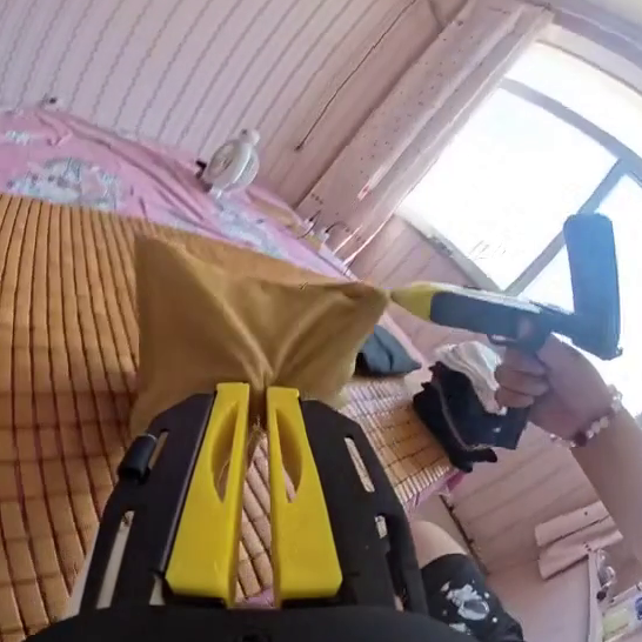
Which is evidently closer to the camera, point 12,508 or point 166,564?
point 166,564

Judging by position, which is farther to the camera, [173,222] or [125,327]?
[173,222]

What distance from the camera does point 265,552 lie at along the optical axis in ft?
1.015

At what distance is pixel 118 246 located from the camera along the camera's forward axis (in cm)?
60.6

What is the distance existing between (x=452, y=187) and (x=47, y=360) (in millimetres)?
2302

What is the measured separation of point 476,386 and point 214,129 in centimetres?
189.4

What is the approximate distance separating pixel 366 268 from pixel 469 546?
183.4 cm

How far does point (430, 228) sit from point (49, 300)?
83.05 inches

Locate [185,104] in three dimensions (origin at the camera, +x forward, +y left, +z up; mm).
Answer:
(1552, 682, 1236)

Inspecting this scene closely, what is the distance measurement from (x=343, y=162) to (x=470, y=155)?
866 mm

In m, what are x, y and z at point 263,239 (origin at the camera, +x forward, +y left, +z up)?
(1.223, 0.205, 0.309)

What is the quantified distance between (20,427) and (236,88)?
2022mm

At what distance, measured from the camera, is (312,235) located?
1.579 m

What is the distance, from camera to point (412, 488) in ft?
2.005

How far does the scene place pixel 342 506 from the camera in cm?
7.2

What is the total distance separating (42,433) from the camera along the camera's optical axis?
248 mm

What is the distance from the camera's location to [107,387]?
1.141 feet

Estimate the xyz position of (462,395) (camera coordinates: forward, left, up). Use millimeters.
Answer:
(800, -366, -176)

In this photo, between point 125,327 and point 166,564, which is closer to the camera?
point 166,564

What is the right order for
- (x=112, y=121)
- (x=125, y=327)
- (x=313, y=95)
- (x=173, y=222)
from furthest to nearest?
(x=313, y=95)
(x=112, y=121)
(x=173, y=222)
(x=125, y=327)

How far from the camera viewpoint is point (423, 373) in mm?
1201

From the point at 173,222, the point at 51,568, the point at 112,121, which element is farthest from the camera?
the point at 112,121

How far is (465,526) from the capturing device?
1.593 metres
